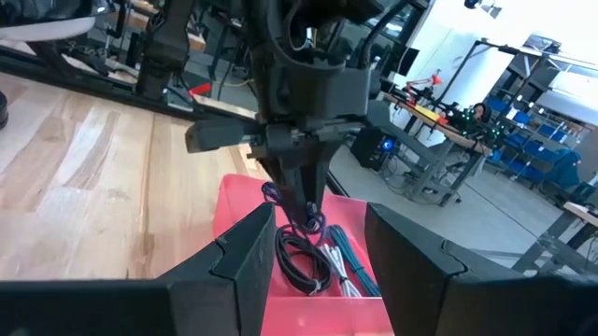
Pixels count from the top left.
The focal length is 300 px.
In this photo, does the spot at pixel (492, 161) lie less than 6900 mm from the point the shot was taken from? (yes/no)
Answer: yes
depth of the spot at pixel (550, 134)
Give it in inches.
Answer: About 191.6 in from the camera.
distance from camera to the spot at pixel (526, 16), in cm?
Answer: Estimated at 421.8 cm.
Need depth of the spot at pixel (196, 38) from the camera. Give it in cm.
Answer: 145.2 cm from the camera.
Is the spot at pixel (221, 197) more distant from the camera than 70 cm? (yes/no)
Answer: no
